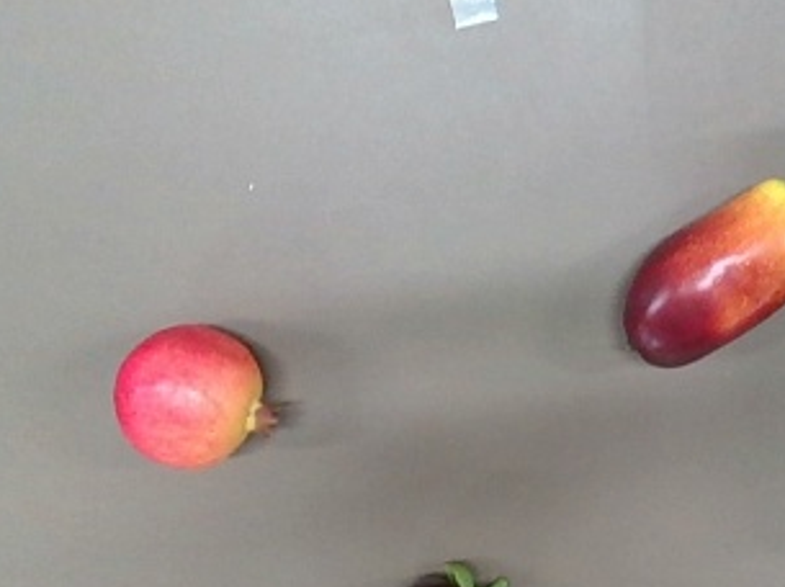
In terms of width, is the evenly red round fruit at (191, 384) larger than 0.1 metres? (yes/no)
no

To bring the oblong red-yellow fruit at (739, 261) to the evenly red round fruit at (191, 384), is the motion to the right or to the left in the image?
left

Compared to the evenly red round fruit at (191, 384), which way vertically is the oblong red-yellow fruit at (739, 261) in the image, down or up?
up

